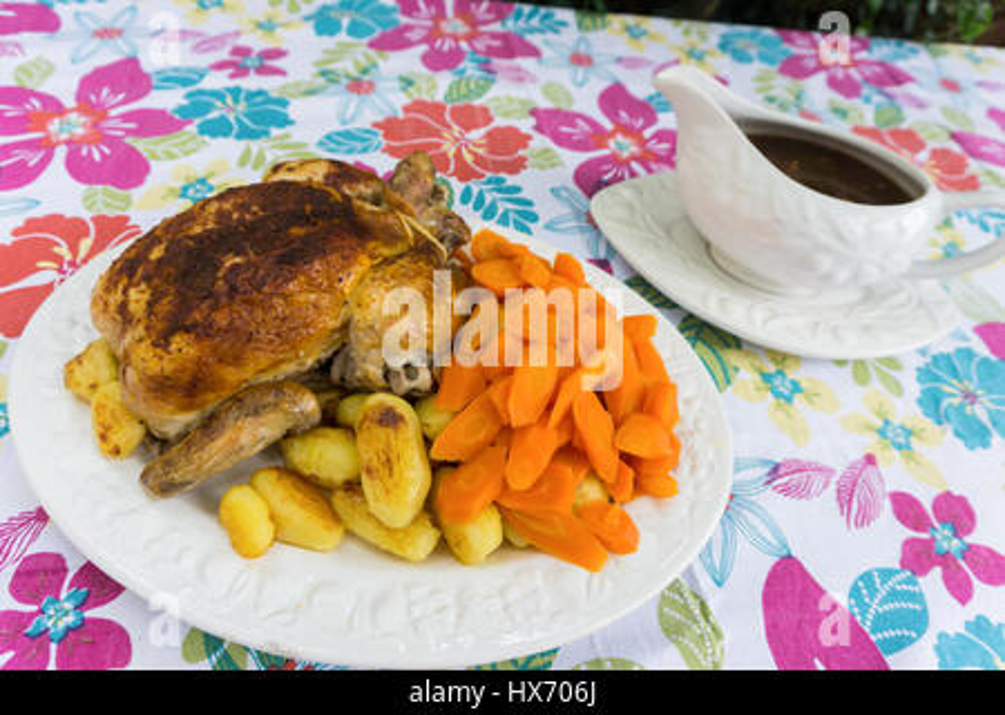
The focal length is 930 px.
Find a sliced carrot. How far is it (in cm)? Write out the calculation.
Pixel: (559, 537)
Edges: (503, 510), (606, 559)
Apparent size = √((606 - 503)² + (559 - 510)²) = 114 px
Actual size ≈ 5.0 cm
Depth = focal length · actual size / apparent size = 930 · 5.0 / 114 = 40.8 cm
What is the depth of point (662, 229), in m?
0.635
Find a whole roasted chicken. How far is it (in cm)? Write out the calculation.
Pixel: (271, 307)
Edges: (128, 405), (441, 191)
Apparent size = √((441 - 128)² + (405 - 191)²) = 379 px
Actual size ≈ 17.8 cm
Depth = focal length · actual size / apparent size = 930 · 17.8 / 379 = 43.7 cm
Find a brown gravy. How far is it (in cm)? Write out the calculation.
Pixel: (829, 170)
Edges: (747, 135), (912, 199)
Apparent size = √((912 - 747)² + (199 - 135)²) = 177 px
Actual size ≈ 11.1 cm
Depth = focal length · actual size / apparent size = 930 · 11.1 / 177 = 58.3 cm
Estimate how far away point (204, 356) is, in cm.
41.8
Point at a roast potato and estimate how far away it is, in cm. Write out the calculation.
Pixel: (391, 459)
Edges: (383, 394), (403, 526)
Apparent size = √((403 - 383)² + (526 - 394)²) = 134 px
Actual size ≈ 5.9 cm
Depth = focal length · actual size / apparent size = 930 · 5.9 / 134 = 40.9 cm
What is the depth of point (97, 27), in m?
0.777
